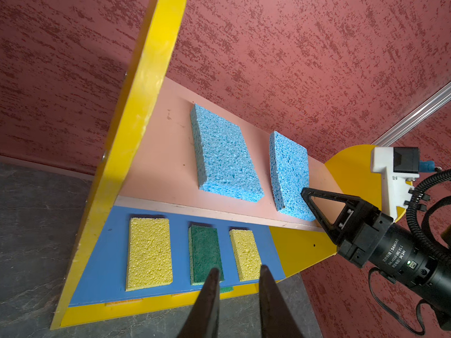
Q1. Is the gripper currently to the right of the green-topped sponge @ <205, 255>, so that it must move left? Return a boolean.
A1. true

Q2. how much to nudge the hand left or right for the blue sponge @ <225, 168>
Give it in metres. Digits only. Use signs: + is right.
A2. -0.013

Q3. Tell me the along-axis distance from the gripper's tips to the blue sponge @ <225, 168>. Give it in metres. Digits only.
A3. 0.120

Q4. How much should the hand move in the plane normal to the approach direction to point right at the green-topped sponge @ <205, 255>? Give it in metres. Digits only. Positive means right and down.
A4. -0.073, 0.263

